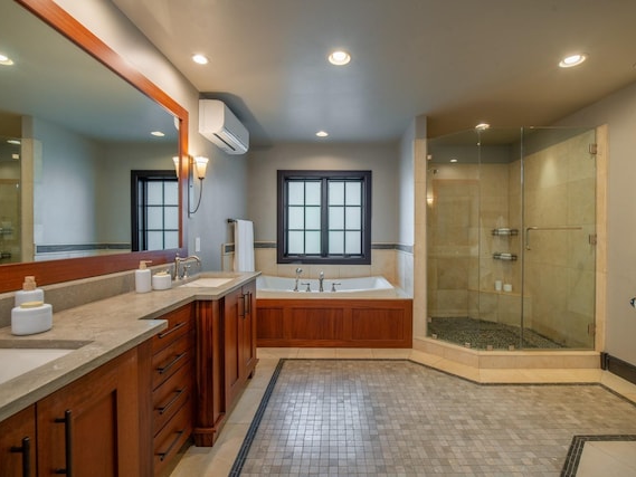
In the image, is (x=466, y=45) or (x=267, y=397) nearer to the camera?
(x=466, y=45)

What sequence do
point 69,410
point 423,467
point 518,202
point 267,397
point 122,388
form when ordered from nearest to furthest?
point 69,410
point 122,388
point 423,467
point 267,397
point 518,202

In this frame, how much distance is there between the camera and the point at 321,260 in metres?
4.32

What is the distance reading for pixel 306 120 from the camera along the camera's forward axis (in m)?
3.30

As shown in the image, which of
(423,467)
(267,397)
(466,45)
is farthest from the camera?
(267,397)

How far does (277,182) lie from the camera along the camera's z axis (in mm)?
4341

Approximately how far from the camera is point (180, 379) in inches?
62.4

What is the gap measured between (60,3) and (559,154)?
4.03 metres

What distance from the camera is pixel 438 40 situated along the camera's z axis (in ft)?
6.11

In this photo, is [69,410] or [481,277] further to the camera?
[481,277]

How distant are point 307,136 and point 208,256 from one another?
2.03 m

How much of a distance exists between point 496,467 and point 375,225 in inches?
120

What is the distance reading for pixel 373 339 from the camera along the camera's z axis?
316cm

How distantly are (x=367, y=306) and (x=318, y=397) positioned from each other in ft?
3.77

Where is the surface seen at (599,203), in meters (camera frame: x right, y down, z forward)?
(2.60, -0.32, 2.63)

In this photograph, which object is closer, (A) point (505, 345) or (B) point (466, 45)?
(B) point (466, 45)

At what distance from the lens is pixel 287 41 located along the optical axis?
6.32 feet

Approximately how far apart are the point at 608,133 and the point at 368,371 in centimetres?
303

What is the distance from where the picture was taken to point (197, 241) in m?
2.66

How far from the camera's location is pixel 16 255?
1.25m

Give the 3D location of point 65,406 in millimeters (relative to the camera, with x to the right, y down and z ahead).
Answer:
(-674, 450, 839)

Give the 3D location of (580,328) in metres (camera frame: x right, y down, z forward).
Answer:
(2.57, 0.89, 2.79)

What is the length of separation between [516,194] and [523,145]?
57 cm
